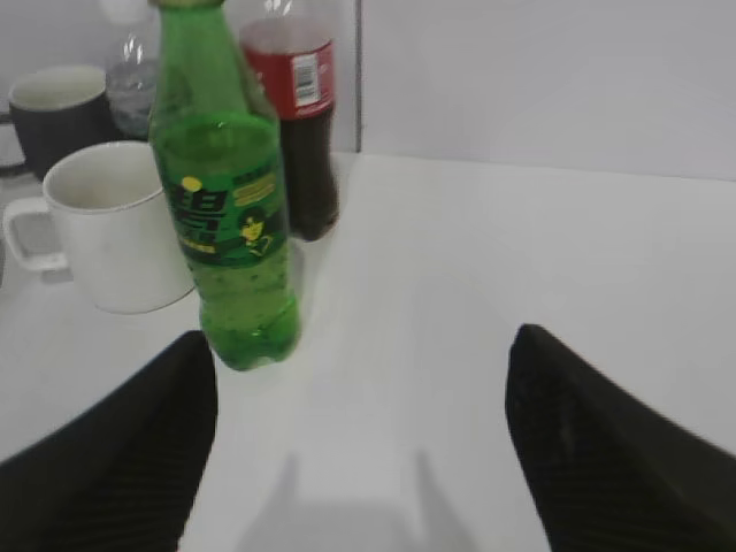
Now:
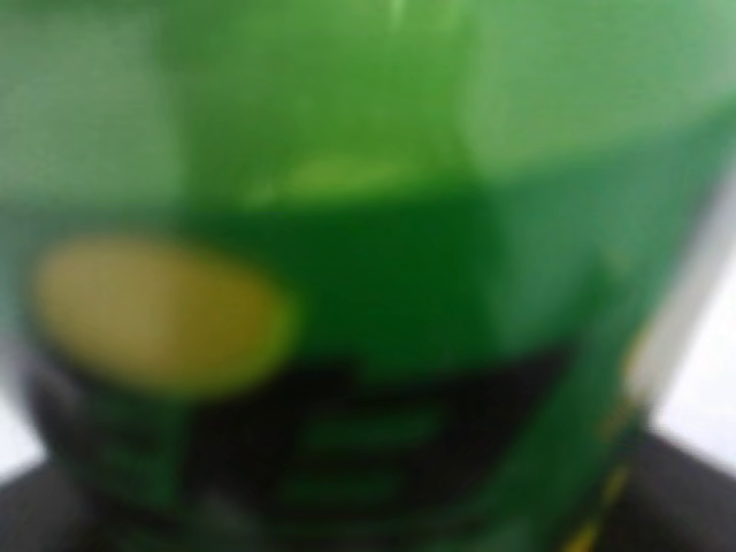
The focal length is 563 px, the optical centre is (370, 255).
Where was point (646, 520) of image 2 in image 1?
on the gripper
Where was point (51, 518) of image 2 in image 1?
on the gripper
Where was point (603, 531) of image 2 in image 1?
on the gripper
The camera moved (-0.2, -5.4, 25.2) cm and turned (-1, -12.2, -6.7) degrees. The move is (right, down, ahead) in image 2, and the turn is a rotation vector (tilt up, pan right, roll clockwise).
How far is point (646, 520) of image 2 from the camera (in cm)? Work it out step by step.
Match in image 1: it moves with the camera, so can't triangulate
Depth ≈ 5.9 cm
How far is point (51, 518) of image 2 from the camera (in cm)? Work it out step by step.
Match in image 1: it moves with the camera, so can't triangulate
Depth ≈ 6.0 cm
